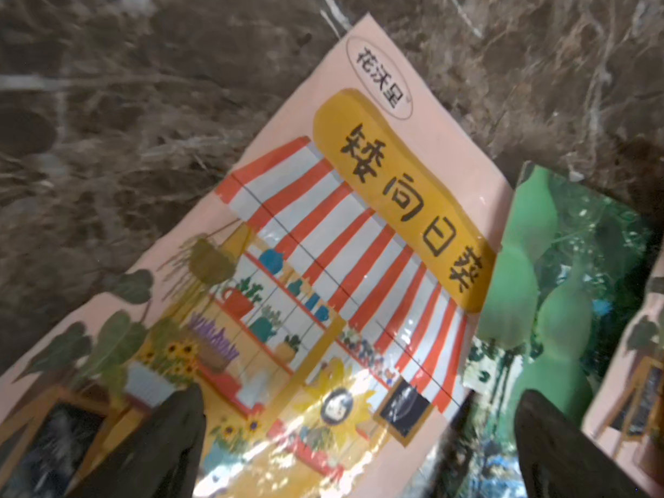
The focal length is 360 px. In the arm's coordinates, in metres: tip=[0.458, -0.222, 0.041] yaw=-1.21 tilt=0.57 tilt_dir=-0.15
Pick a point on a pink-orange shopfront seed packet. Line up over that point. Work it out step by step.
Pink-orange shopfront seed packet: at (303, 301)
Going straight down, the gripper lands at: (336, 379)
Gap right in the picture ~ -0.010 m
Gap up in the picture ~ 0.023 m
Picture right, in the arm's axes = (cos(yaw), sin(yaw)) = (cos(-1.21), sin(-1.21)) = (0.353, -0.936)
Picture up, in the arm's axes = (-sin(yaw), cos(yaw)) = (0.936, 0.353)
Move = gap right * picture right + gap up * picture up = -0.010 * (0.353, -0.936) + 0.023 * (0.936, 0.353) = (0.018, 0.017) m
Goal = tip + move = (0.458, -0.222) + (0.018, 0.017) = (0.476, -0.205) m
Length of the move = sqrt(0.018**2 + 0.017**2) = 0.025 m
Lined up before moving (within 0.02 m)? 0.025 >= 0.02, so no
